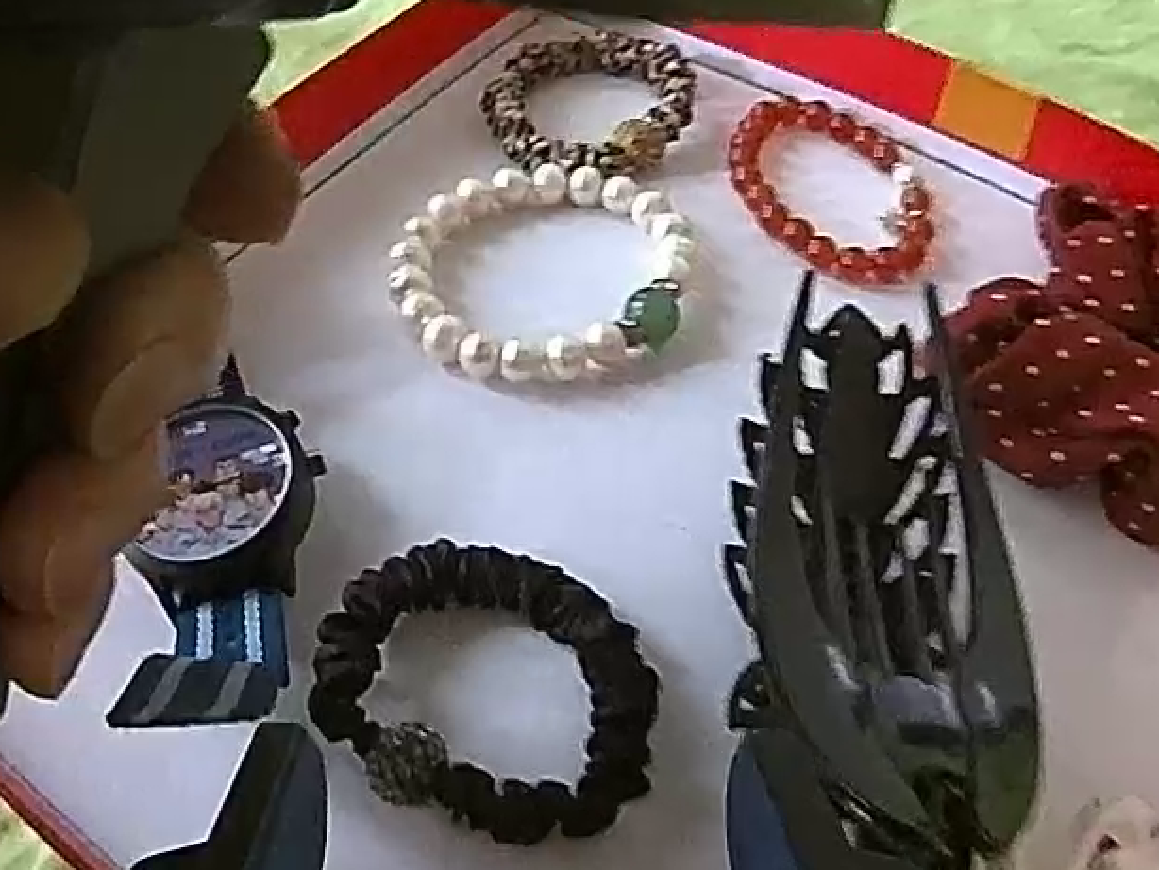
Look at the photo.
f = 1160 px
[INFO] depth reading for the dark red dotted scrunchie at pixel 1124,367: 20.4 cm
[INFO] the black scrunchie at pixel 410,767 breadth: 5.8 cm
